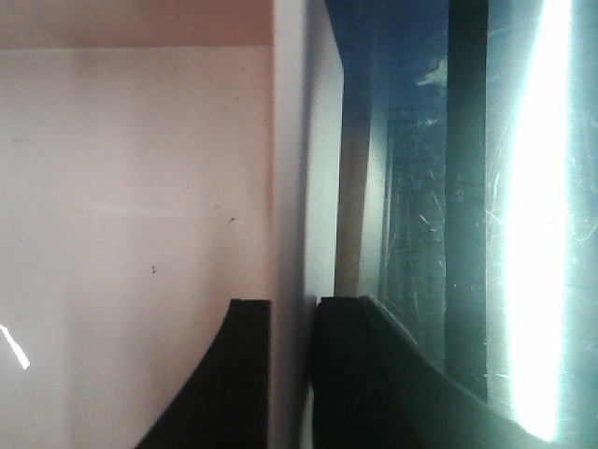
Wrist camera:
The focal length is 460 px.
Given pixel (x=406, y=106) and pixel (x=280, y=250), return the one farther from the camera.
Pixel (x=406, y=106)

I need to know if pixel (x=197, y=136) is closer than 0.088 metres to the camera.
No

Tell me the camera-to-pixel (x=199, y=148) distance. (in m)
Around 0.185 metres

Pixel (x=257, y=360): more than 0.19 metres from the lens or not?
No

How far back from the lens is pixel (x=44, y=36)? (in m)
Around 0.185 metres

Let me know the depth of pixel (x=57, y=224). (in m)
Around 0.197 metres

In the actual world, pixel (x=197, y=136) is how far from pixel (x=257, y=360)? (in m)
Around 0.122 metres

